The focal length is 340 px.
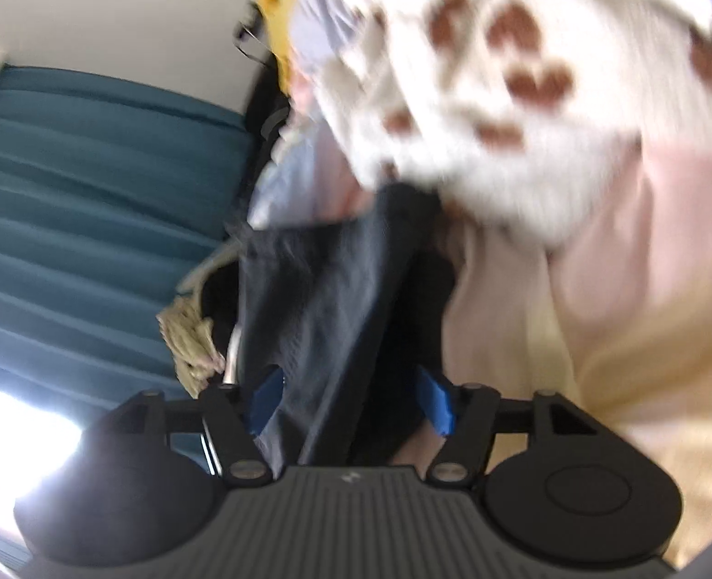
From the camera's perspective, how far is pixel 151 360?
125.9 centimetres

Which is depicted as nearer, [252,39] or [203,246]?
[252,39]

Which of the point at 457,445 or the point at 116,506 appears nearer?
the point at 116,506

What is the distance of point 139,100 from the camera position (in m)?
1.231

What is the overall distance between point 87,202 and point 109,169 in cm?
18.1

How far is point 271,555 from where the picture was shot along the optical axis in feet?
0.122

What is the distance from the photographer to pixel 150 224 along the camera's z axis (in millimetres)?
1278

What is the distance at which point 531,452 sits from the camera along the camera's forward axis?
0.058 metres

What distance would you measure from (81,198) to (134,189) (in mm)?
266

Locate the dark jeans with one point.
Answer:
(339, 288)

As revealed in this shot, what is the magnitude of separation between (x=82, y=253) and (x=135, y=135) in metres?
0.599

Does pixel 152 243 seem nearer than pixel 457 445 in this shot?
No

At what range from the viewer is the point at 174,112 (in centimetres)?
134.3

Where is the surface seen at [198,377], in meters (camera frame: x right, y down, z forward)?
(-0.574, 0.321, 1.132)

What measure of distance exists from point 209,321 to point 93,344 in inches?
25.76

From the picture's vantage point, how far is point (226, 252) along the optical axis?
3.715 feet

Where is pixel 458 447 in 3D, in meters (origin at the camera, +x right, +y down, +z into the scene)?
(0.022, 0.033, 0.064)

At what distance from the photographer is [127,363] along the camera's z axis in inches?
47.15
